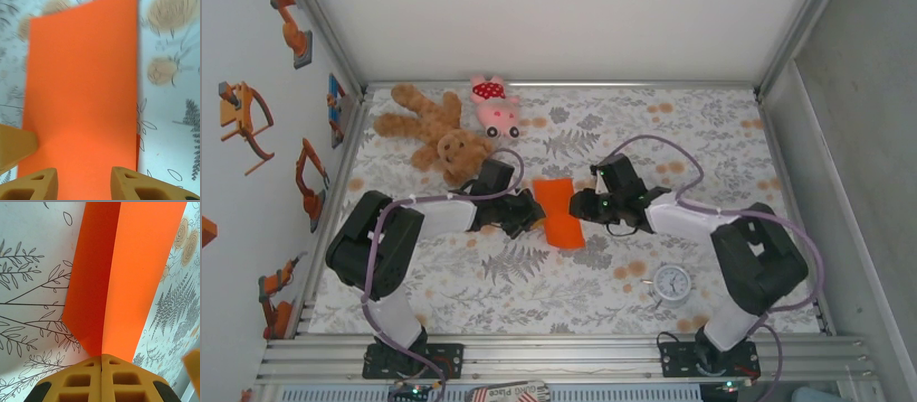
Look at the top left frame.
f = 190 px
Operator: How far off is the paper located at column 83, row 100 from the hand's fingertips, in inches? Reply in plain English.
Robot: Straight-line range from the fingertips to the paper located at column 83, row 100: 2.9 in.
